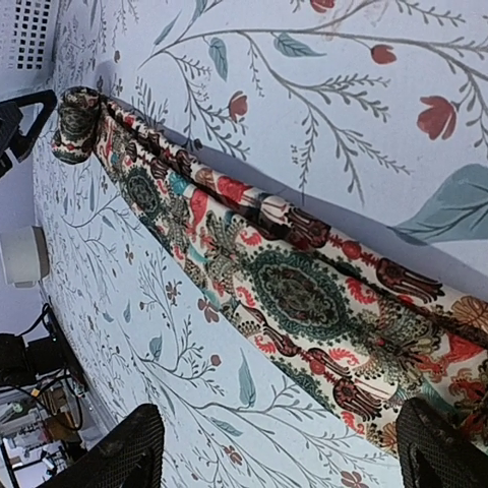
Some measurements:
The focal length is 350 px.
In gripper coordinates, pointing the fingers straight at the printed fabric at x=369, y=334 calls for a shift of 2.5 centimetres right and 2.3 centimetres up.
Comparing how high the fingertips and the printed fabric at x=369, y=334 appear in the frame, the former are lower.
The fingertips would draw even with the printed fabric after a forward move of 1.1 centimetres.
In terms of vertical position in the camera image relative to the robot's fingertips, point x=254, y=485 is further down.
